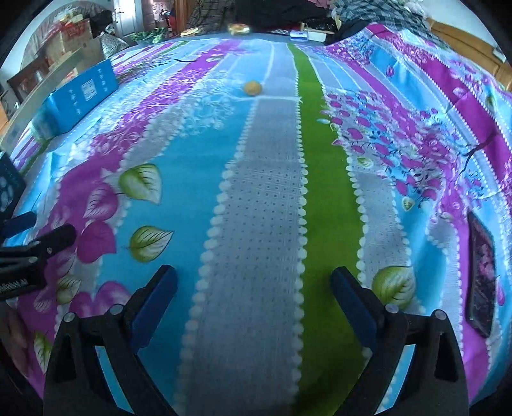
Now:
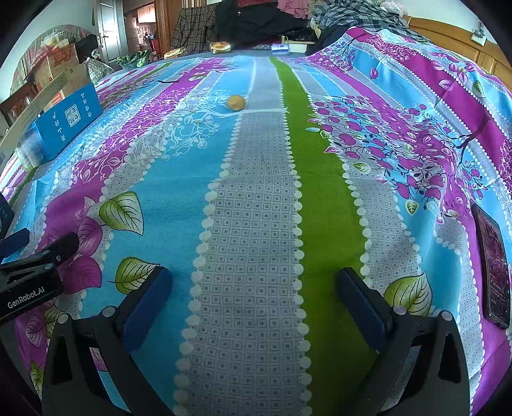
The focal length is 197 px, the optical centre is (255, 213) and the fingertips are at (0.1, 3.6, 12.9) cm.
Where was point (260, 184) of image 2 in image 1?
[272, 168]
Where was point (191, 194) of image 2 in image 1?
[206, 171]
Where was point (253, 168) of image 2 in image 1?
[266, 152]
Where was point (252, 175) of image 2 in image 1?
[264, 159]
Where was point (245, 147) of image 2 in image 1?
[259, 132]
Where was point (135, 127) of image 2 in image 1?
[153, 104]
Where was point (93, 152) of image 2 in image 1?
[110, 126]
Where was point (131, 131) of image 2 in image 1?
[149, 107]
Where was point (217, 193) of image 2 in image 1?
[233, 172]
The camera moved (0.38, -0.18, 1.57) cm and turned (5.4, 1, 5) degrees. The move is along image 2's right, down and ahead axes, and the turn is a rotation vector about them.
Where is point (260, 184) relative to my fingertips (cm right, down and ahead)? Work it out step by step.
Match in image 1: (272, 168)
Lens distortion: small
Without the rotation = (272, 168) rotated by (-5.4, -1, -5) degrees = (265, 186)
Disparity in x = 265 - 260 = 5 px, too small to triangulate
Depth by eye ~ 14.7 cm
Right of the camera = (x - centre x) * depth / focal length = (260 - 255) * 14.7 / 197 = 0.4 cm
Down from the camera = (y - centre y) * depth / focal length = (184 - 213) * 14.7 / 197 = -2.2 cm
Offset = (right, down, depth) - fingertips = (0.4, -2.2, 14.7) - (0.1, 3.6, 12.9) = (0.3, -5.8, 1.8) cm
Between the fingers? no
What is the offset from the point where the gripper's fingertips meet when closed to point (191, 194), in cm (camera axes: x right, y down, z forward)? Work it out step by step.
Match in image 1: (206, 171)
Lens distortion: too large to triangulate
Depth by eye ~ 14.0 cm
Right of the camera ~ -4.8 cm
Down from the camera ~ -1.4 cm
Offset = (right, down, depth) - fingertips = (-4.8, -1.4, 14.0) - (0.1, 3.6, 12.9) = (-4.9, -5.0, 1.1) cm
Between the fingers? no
